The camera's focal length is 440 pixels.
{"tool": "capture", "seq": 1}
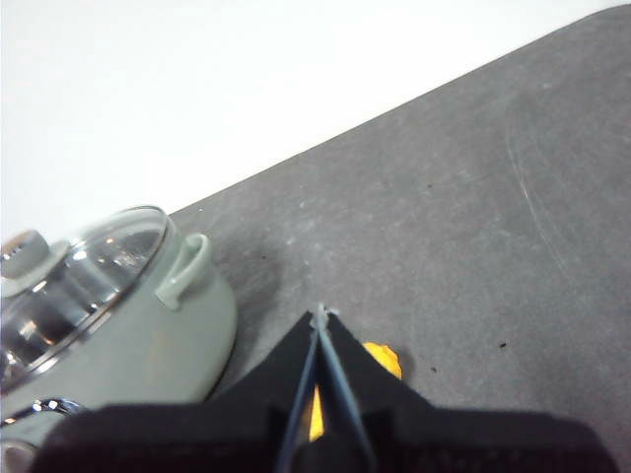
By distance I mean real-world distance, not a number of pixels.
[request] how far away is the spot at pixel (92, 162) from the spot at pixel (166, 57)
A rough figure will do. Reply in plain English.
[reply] The estimated distance from the spot at pixel (92, 162) to the spot at pixel (166, 57) is 9 inches.
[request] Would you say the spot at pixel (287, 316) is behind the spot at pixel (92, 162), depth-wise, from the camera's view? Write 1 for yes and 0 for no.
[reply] 0
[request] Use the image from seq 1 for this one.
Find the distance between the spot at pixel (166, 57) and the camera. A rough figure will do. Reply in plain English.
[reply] The spot at pixel (166, 57) sits 27 inches from the camera.
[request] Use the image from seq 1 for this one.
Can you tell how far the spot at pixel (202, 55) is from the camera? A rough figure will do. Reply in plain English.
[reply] The spot at pixel (202, 55) is at a depth of 27 inches.
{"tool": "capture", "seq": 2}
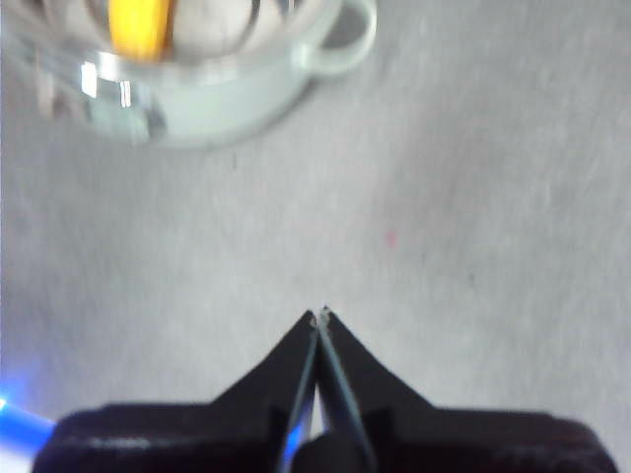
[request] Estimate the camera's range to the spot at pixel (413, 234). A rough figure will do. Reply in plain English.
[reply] The estimated depth of the spot at pixel (413, 234) from the camera is 17 inches.
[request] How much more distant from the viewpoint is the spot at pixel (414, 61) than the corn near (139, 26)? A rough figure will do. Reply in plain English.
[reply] The extra depth of the spot at pixel (414, 61) over the corn near (139, 26) is 4 inches.
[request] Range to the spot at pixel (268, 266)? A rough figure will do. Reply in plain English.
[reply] Along the camera's viewing axis, the spot at pixel (268, 266) is 15 inches out.
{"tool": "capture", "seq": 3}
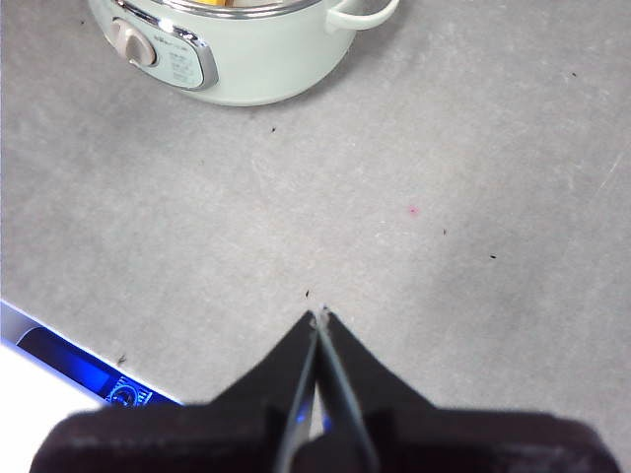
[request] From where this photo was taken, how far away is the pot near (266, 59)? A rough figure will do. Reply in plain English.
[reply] Measured from the camera, the pot near (266, 59) is 14 inches away.
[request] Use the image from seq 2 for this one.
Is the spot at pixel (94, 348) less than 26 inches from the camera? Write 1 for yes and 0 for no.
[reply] 1
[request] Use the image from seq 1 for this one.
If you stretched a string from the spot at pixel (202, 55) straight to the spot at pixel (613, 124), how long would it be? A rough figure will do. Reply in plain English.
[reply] The real-world distance between the spot at pixel (202, 55) and the spot at pixel (613, 124) is approximately 22 inches.
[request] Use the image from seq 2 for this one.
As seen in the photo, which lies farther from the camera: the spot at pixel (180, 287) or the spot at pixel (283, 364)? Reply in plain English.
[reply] Comparing how far the spot at pixel (180, 287) and the spot at pixel (283, 364) are from the camera, the farther is the spot at pixel (180, 287).
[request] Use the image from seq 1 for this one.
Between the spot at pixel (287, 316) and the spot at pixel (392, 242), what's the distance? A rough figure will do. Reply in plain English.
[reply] The vector from the spot at pixel (287, 316) to the spot at pixel (392, 242) has a length of 5 inches.
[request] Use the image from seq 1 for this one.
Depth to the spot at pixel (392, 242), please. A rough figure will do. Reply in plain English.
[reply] The depth at the spot at pixel (392, 242) is 19 inches.
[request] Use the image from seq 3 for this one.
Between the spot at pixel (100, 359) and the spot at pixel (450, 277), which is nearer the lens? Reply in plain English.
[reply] Comparing how far the spot at pixel (450, 277) and the spot at pixel (100, 359) are from the camera, the nearer is the spot at pixel (100, 359).
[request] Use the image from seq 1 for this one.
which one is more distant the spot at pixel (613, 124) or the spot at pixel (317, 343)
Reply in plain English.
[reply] Depth comparison of the spot at pixel (613, 124) and the spot at pixel (317, 343): the farther is the spot at pixel (613, 124).
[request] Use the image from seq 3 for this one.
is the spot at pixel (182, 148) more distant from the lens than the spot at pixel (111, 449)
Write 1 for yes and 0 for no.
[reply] 1
